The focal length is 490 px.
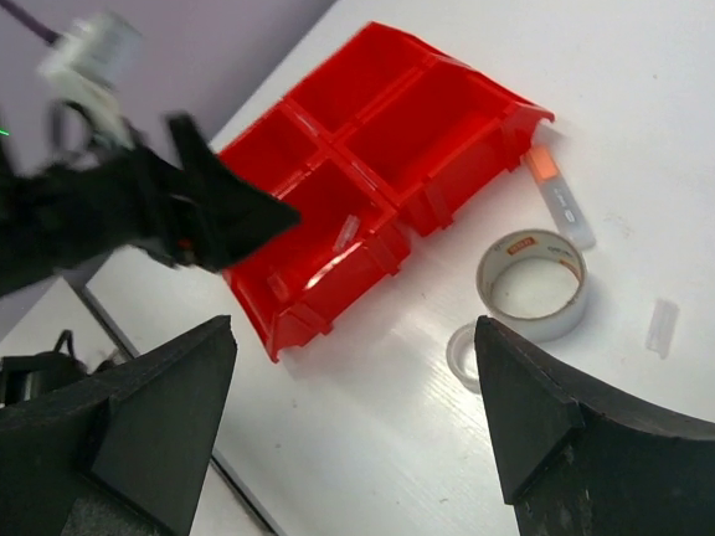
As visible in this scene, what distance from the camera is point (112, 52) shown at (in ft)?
0.897

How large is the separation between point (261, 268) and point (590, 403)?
0.473 metres

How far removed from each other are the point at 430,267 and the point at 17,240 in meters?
0.329

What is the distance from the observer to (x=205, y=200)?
30.6 centimetres

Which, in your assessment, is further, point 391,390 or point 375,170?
point 375,170

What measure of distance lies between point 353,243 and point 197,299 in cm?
24.9

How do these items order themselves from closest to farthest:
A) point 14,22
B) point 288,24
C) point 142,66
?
point 14,22, point 142,66, point 288,24

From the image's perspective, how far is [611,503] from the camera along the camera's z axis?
2.46 inches

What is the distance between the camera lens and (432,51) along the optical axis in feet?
1.779

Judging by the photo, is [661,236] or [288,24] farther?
[288,24]

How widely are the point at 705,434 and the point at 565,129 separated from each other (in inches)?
18.95

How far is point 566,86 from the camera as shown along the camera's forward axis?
19.87 inches

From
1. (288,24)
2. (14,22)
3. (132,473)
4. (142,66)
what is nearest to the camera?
(132,473)

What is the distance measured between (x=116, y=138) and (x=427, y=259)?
0.955 ft

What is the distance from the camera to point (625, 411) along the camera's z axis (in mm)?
76

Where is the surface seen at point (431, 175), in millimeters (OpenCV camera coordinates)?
(64, -81, 423)

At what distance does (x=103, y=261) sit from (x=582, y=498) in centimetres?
74.1

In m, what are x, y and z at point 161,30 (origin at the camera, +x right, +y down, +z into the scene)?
(-0.260, -0.317, 0.649)

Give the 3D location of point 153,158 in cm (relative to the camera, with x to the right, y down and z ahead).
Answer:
(-12.2, -6.6, 29.4)

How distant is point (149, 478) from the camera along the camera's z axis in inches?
3.77

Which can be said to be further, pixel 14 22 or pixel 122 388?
pixel 14 22

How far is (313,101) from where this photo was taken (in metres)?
0.577

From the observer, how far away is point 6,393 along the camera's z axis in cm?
40.2
